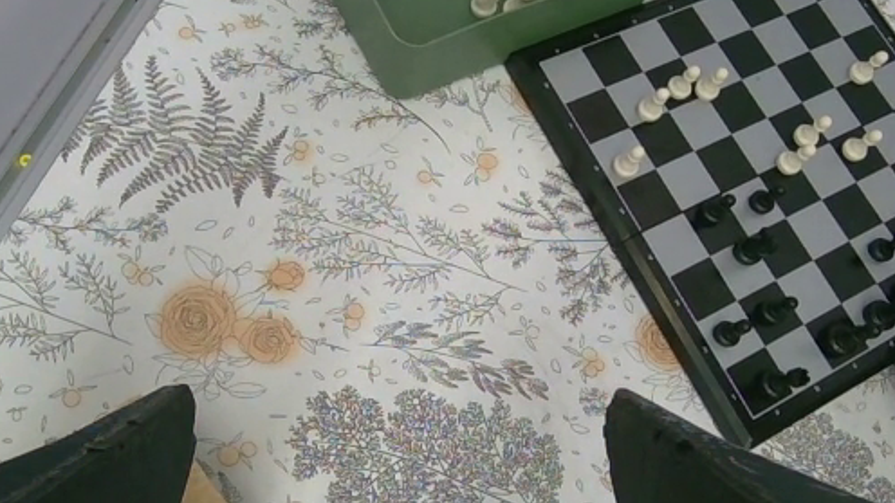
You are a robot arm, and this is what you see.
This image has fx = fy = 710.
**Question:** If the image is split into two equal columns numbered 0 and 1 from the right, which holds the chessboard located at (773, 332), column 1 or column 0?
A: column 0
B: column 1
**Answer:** A: column 0

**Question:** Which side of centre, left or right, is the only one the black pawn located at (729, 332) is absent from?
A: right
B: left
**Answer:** B: left

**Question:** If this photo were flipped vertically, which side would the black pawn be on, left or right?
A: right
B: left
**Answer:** A: right

